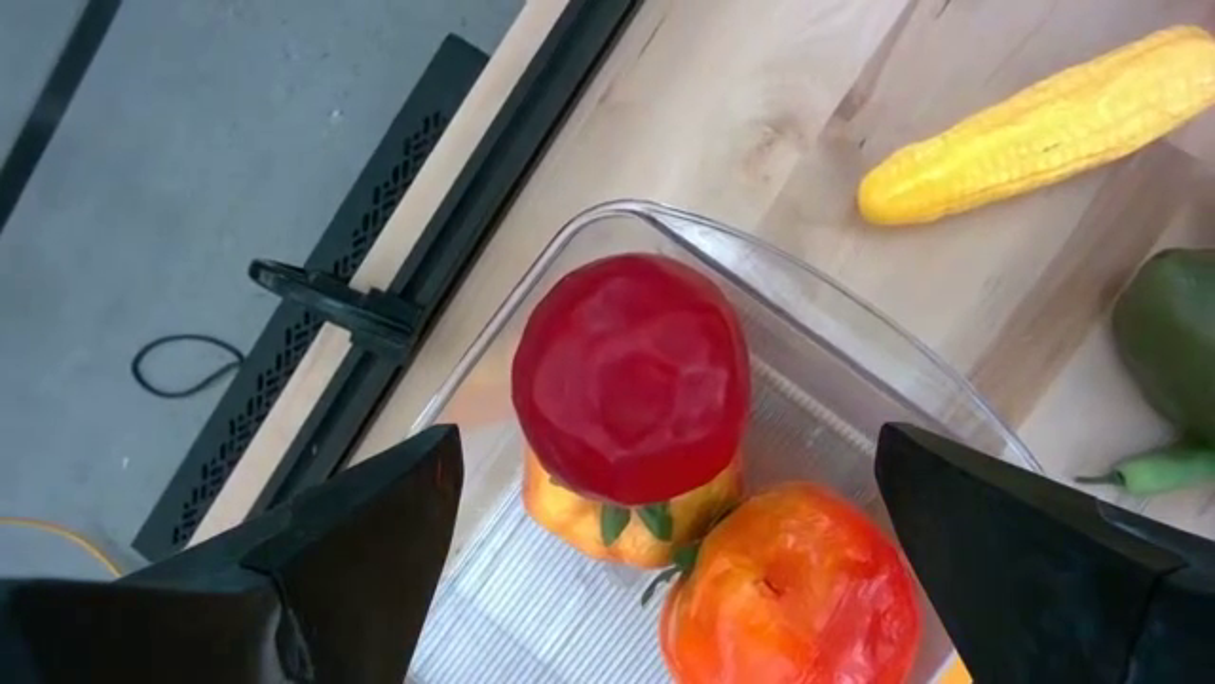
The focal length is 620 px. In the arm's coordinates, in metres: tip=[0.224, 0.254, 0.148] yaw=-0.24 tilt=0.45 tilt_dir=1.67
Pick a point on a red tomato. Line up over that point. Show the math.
Red tomato: at (631, 373)
Where the gripper would land: (683, 439)
Error right in the picture ≈ -0.012 m
Error up in the picture ≈ 0.017 m
Picture right, in the arm's axes = (cos(yaw), sin(yaw)) = (cos(-0.24), sin(-0.24)) = (0.971, -0.238)
Picture up, in the arm's axes = (-sin(yaw), cos(yaw)) = (0.238, 0.971)
Move = error right × picture right + error up × picture up = -0.012 × (0.971, -0.238) + 0.017 × (0.238, 0.971) = (-0.008, 0.019) m
Goal = tip + move = (0.224, 0.254) + (-0.008, 0.019) = (0.216, 0.273) m
Distance to move = √((-0.008)² + 0.019²) = 0.021 m
Lined up to begin with (within 0.02 m)? 0.021 ≥ 0.02, so no
